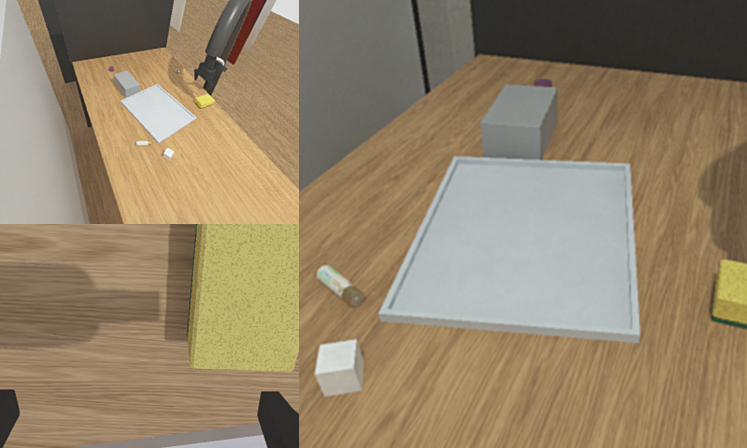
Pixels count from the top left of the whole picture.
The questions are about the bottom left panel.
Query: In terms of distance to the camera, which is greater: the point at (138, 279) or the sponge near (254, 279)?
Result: The point at (138, 279)
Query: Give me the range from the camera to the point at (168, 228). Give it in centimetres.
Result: Approx. 18.0 centimetres
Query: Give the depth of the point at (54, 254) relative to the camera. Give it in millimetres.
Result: Approx. 192 millimetres
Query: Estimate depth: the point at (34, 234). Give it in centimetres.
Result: Approx. 18.7 centimetres
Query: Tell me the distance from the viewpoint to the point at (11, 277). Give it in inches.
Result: Approx. 7.9 inches
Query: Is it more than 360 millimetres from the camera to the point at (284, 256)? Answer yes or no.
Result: No
